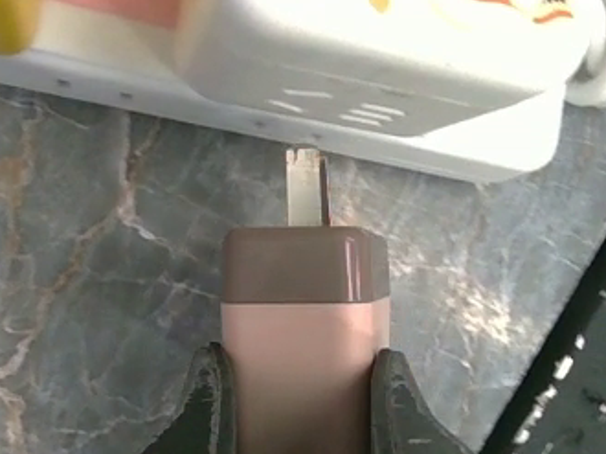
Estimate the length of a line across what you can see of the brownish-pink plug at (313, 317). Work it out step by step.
Actual span ≈ 2.8 cm
Endpoints: (223, 317), (388, 317)
Apparent span = 388 − 223 = 165 px
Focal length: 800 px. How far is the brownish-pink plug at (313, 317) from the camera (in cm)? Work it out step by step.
Distance = focal length × actual span / apparent span = 800 × 2.8 / 165 = 13.6 cm
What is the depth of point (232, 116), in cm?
17.0
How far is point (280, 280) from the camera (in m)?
0.13
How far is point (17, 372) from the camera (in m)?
0.18
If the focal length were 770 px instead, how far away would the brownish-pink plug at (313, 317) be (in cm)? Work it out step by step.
Distance = focal length × actual span / apparent span = 770 × 2.8 / 165 = 13.1 cm
